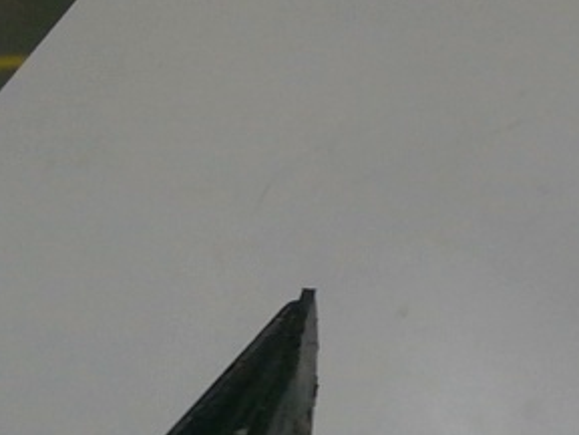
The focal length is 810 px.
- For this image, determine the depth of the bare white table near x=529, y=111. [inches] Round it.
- ~18 inches
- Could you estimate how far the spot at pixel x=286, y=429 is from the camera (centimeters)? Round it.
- ~9 centimeters
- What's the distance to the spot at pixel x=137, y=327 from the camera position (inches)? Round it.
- ~14 inches
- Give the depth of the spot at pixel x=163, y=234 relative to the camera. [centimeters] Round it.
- ~42 centimeters
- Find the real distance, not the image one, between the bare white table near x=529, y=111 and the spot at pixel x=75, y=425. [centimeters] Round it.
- ~30 centimeters
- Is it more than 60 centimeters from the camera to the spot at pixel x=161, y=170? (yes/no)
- no
